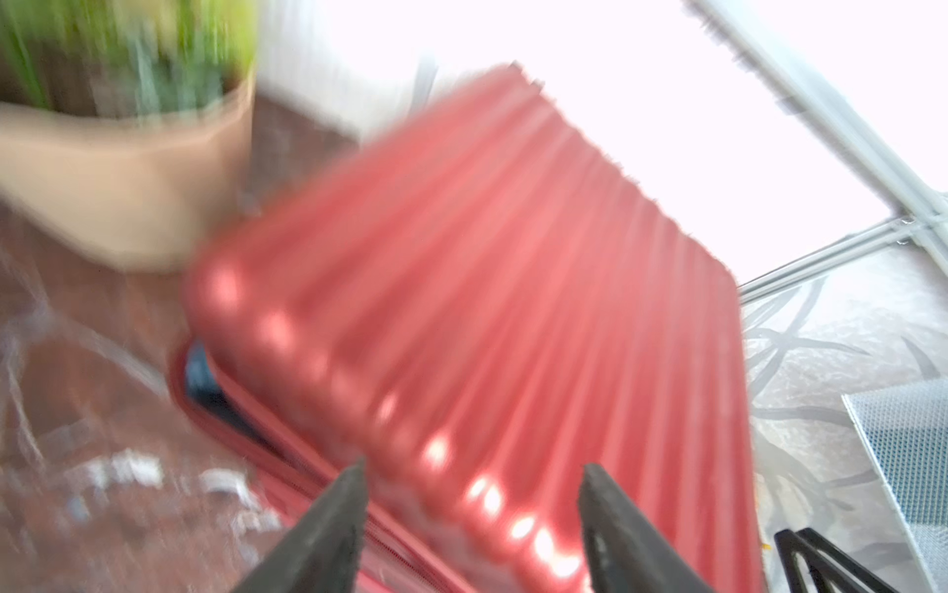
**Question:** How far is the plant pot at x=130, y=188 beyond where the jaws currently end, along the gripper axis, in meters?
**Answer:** 0.178 meters.

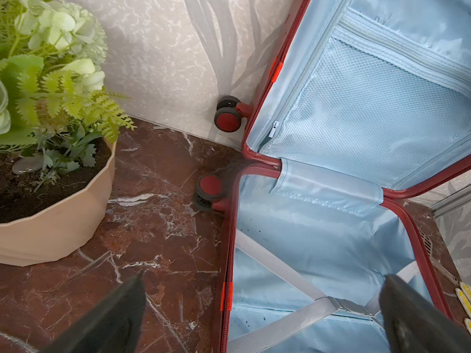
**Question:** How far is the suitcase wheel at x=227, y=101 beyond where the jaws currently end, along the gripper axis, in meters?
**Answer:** 0.431 meters.

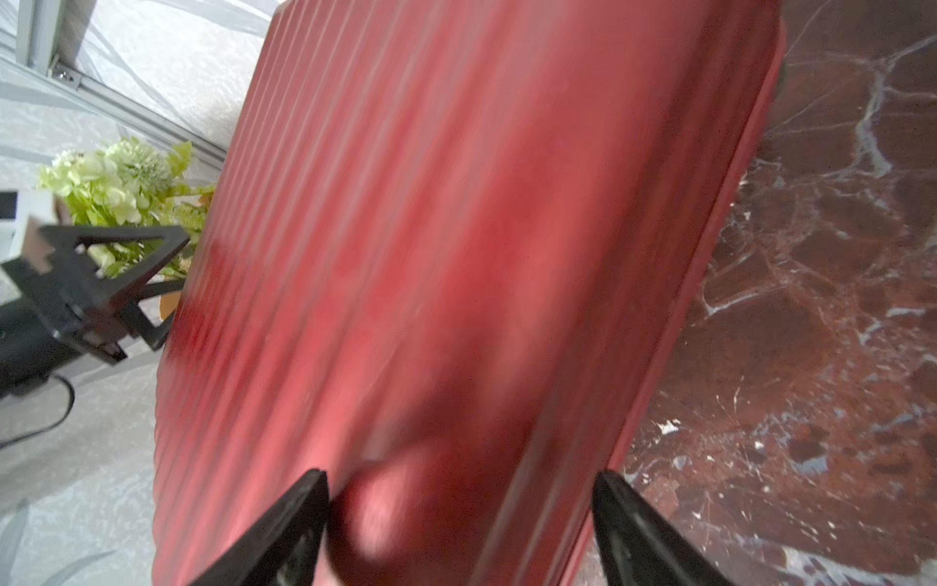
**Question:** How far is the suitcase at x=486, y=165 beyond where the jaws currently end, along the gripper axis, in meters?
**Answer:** 0.033 meters.

